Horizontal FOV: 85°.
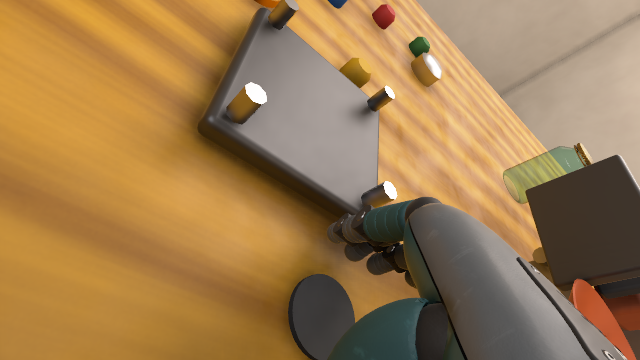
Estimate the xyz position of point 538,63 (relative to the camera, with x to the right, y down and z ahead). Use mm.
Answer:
(1523, -812, 2448)

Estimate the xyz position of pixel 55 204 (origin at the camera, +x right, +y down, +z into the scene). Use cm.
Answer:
(-10.6, 1.0, 14.1)

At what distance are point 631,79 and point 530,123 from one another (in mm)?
539

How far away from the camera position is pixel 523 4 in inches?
85.46

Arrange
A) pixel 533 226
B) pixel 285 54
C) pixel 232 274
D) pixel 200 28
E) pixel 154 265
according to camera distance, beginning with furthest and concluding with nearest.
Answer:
pixel 533 226
pixel 285 54
pixel 200 28
pixel 232 274
pixel 154 265

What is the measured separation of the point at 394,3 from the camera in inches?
22.61

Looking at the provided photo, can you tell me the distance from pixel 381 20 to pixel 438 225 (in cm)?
42.7

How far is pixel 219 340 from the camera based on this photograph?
161 millimetres

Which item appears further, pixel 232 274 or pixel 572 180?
pixel 572 180

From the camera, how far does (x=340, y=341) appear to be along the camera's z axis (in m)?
0.106

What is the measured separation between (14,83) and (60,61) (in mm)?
24

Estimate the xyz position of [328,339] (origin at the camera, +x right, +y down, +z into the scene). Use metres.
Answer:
(0.005, 0.089, 0.197)

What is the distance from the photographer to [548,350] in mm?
70

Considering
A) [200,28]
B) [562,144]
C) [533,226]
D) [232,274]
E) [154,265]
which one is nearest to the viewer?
[154,265]

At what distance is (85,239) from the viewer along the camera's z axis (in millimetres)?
143

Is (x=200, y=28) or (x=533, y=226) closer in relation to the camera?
(x=200, y=28)

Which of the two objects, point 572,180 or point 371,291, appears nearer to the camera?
point 371,291

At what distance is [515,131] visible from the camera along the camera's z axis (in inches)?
30.19

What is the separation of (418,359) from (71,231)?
0.451 ft

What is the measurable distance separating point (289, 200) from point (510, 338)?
16.7cm

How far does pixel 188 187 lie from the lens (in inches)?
7.24

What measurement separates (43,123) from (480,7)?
8.471 feet

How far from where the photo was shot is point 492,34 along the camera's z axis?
91.90 inches
